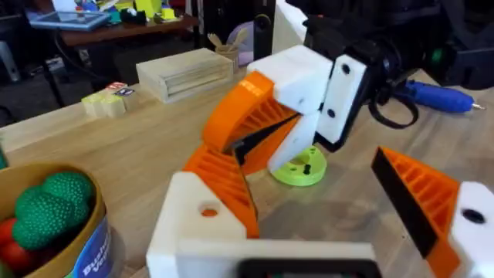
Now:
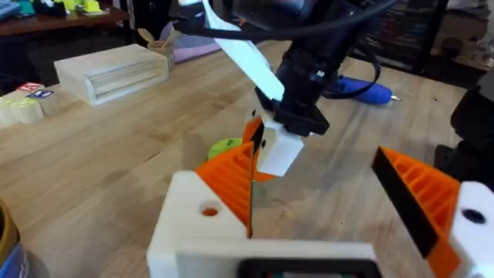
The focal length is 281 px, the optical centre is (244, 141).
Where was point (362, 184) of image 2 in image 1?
hidden
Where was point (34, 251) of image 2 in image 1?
[115, 225]
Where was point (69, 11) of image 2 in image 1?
[148, 19]
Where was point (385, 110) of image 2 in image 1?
[464, 119]
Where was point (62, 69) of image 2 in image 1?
[142, 71]
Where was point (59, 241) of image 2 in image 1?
[133, 220]
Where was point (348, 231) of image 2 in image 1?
[409, 245]
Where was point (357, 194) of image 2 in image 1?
hidden
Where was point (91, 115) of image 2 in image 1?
[163, 112]
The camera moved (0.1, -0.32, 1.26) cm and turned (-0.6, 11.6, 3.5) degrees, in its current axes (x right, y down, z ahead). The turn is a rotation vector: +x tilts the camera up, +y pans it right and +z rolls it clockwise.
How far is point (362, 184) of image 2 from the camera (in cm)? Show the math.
Same point in image 1: hidden, so can't triangulate
Estimated depth ≈ 43.1 cm
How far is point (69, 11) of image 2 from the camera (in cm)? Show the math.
Same point in image 1: (148, 19)
Lens distortion: small
With the camera's turn undone = (148, 19) rotated by (0.6, -11.6, -3.5) degrees = (70, 12)
Parallax in x = 70 - 69 = 1 px, too small to triangulate
Estimated depth ≈ 144.7 cm
